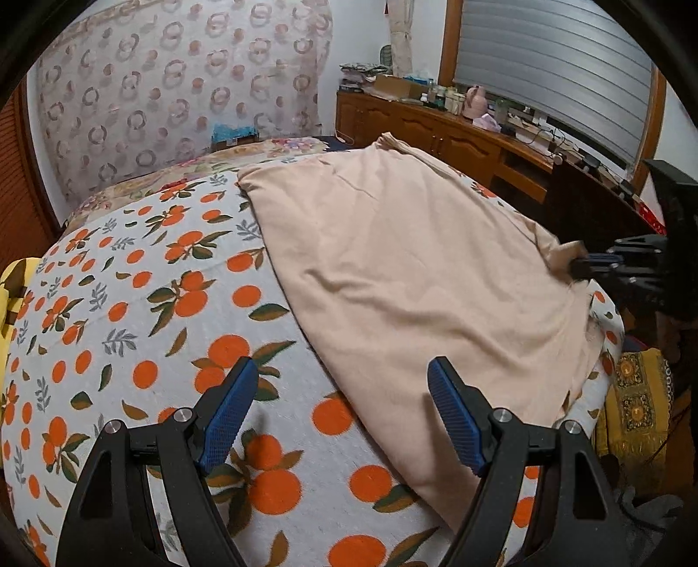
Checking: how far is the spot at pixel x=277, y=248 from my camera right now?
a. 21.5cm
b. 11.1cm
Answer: a
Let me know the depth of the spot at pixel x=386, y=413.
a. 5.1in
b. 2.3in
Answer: a
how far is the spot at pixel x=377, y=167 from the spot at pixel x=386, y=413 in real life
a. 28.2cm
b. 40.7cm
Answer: a
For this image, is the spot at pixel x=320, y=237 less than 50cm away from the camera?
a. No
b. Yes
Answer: b
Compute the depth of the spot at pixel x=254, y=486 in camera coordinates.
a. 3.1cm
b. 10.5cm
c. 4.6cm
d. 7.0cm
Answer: b
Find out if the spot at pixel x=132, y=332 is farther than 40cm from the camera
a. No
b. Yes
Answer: a
